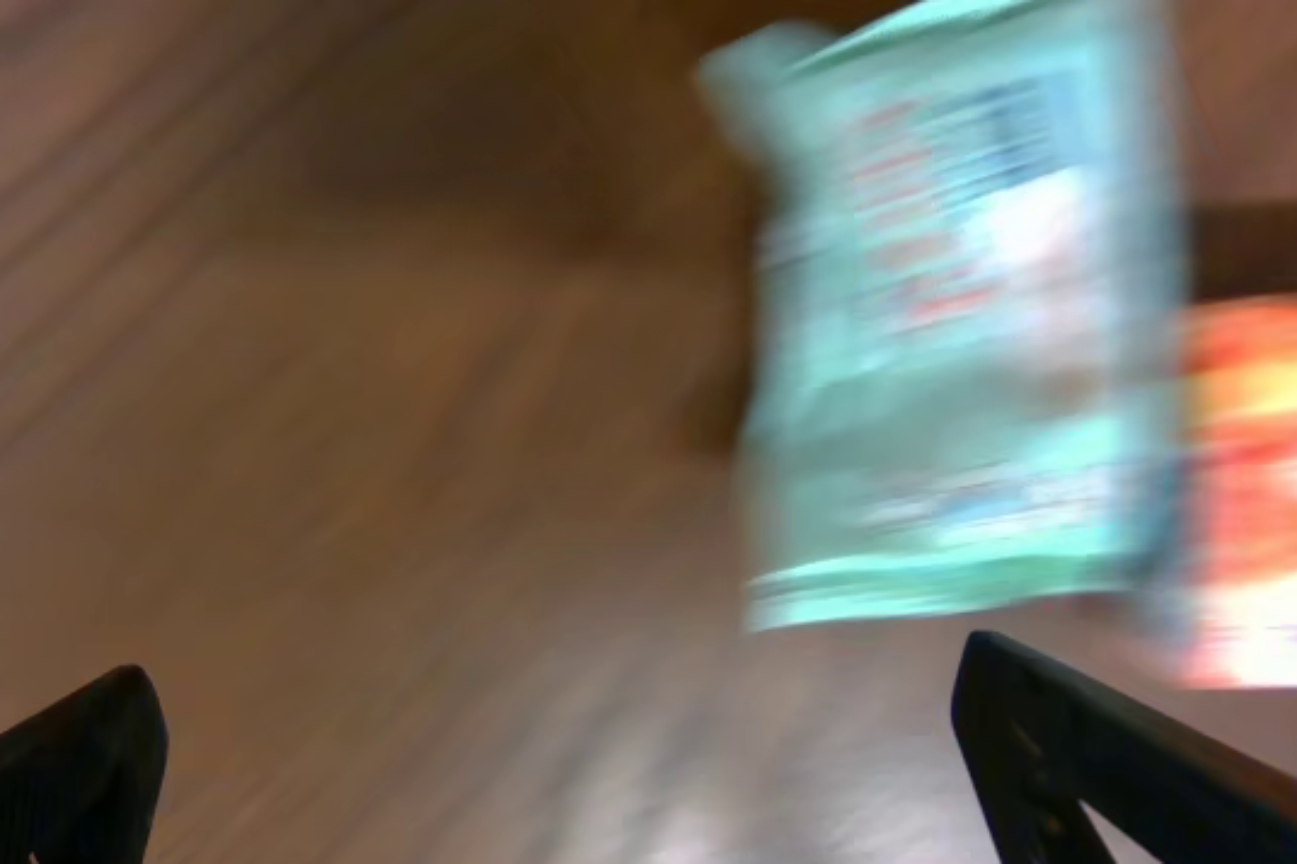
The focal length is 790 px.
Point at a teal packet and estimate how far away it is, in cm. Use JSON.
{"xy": [1053, 289], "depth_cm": 15.4}
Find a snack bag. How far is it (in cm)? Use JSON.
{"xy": [1252, 337], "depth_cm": 15.5}
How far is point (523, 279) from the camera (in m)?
0.183
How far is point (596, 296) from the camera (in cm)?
18.2
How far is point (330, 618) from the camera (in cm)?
19.4
